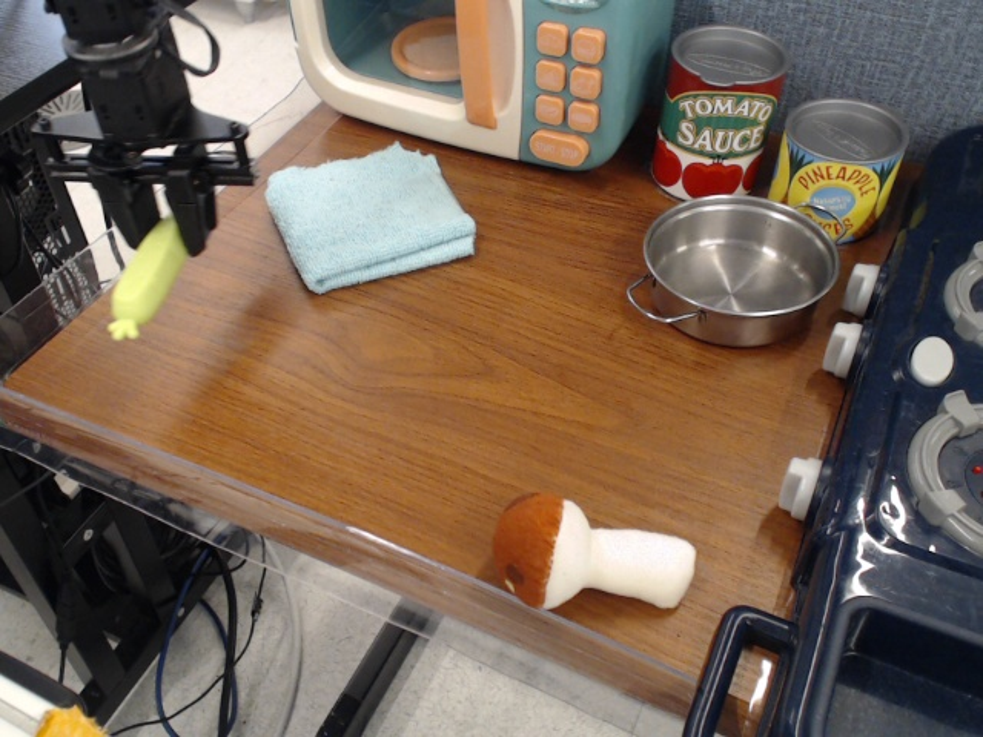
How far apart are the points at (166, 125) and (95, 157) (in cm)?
4.1
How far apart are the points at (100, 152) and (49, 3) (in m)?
0.07
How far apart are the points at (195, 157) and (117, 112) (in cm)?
3.9
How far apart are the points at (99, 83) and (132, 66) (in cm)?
2.0
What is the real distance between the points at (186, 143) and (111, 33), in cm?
5.7
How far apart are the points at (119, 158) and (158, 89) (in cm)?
4.7
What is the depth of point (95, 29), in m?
0.40
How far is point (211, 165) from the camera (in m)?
0.45
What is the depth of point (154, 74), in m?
0.43
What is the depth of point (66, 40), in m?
0.41
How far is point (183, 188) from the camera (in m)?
0.45
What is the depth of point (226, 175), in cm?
45.3
